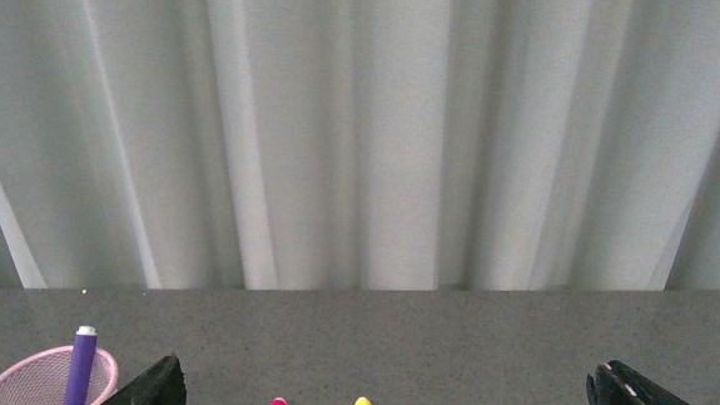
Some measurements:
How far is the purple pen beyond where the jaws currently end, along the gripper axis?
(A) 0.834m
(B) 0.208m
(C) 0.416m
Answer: (B) 0.208m
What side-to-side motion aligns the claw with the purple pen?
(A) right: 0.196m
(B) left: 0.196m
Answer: (B) left: 0.196m
